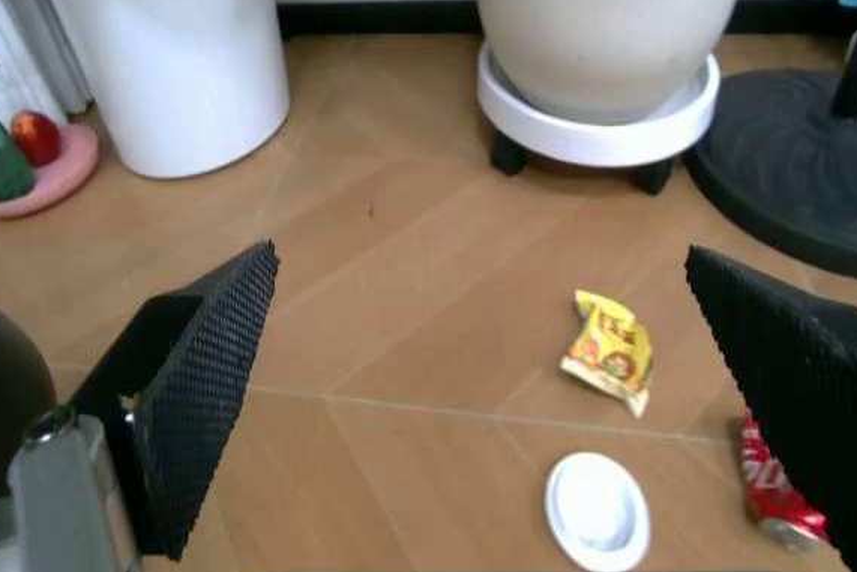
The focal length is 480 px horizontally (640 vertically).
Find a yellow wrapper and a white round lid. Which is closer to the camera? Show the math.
Yellow wrapper: pixel (608, 358), depth ≈ 56.5 cm
White round lid: pixel (599, 520), depth ≈ 45.5 cm
Depths: 45.5 < 56.5
Closer to the camera: white round lid
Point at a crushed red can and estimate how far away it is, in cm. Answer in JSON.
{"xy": [782, 512], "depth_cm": 42.4}
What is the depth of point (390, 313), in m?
0.649
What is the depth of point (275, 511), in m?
0.496
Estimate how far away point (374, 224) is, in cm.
76.7
